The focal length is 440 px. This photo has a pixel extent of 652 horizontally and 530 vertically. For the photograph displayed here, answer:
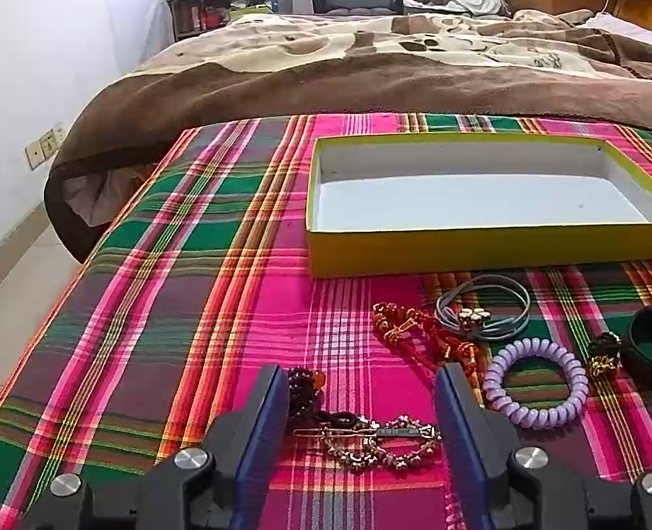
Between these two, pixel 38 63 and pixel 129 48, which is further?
pixel 129 48

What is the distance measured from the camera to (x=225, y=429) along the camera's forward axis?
89mm

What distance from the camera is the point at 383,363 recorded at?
0.21 meters

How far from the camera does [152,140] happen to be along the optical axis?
76.4cm

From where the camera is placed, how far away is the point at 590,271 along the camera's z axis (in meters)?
0.25

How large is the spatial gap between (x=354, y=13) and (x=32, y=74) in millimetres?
1792

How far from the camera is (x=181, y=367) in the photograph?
217 mm

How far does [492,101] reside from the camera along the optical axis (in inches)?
29.84

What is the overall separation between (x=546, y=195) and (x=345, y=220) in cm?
17.0

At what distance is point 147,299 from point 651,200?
0.39 m

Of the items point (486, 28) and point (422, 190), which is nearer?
point (422, 190)

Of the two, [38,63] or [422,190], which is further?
[38,63]

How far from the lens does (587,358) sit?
19.6 centimetres

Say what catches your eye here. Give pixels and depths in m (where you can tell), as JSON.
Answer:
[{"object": "yellow tray", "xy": [494, 246], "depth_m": 0.245}, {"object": "plaid tablecloth", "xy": [200, 320], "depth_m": 0.242}, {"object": "brown blanket", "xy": [370, 72], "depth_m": 0.849}, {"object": "grey hair tie", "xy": [483, 309]}, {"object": "purple coil tie", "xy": [536, 382]}]

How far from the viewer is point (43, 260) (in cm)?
126.0

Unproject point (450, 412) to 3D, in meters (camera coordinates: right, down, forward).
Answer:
(0.030, 0.036, 0.098)

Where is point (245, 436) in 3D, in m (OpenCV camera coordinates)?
(-0.017, 0.036, 0.086)
